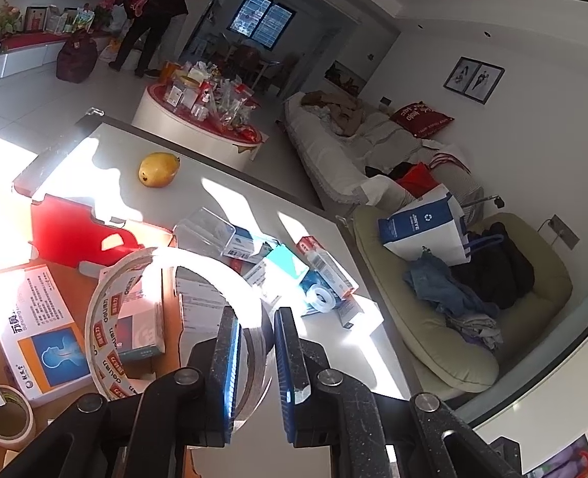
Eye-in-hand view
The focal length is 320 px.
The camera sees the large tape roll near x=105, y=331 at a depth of 13.2 cm.
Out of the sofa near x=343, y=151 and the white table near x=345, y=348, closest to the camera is the white table.
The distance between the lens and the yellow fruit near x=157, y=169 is 47.5 cm.
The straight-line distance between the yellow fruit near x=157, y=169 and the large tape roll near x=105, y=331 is 40.1 cm.
